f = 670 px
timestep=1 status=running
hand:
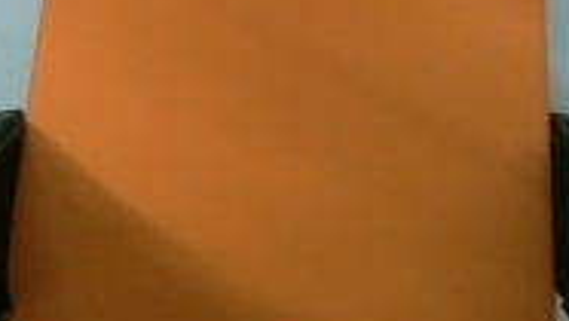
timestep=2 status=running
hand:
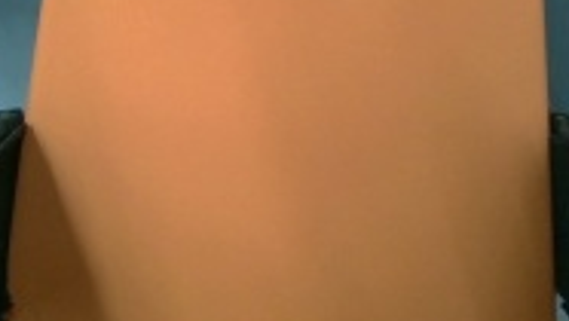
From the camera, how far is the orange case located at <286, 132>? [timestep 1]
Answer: 8.1 centimetres
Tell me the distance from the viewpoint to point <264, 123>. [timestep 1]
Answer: 8.1 centimetres
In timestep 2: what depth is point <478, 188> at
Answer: 8.4 centimetres
